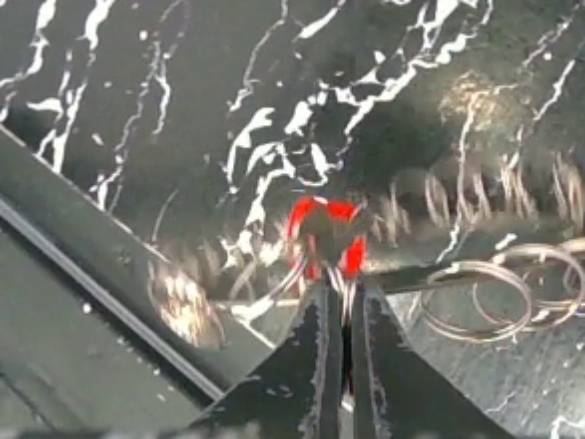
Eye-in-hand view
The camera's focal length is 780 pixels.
How far from the camera would you say the point at x=320, y=438 is?
1. 3.1 inches 2. 4.8 inches

1

the point at x=150, y=16 vs the point at x=440, y=350, which is further away
1. the point at x=150, y=16 2. the point at x=440, y=350

1

If I drew a straight line from the point at x=20, y=244 to the point at x=404, y=268, how long would it be?
1. 5.0 inches 2. 13.2 inches 3. 8.1 inches

3

Check whether the distance from the camera to the point at x=578, y=200 exceeds 20 inches.
1. No 2. Yes

1

distance from camera to the point at x=20, y=244?
1. 24.3 inches 2. 15.8 inches 3. 6.7 inches 4. 10.3 inches

2

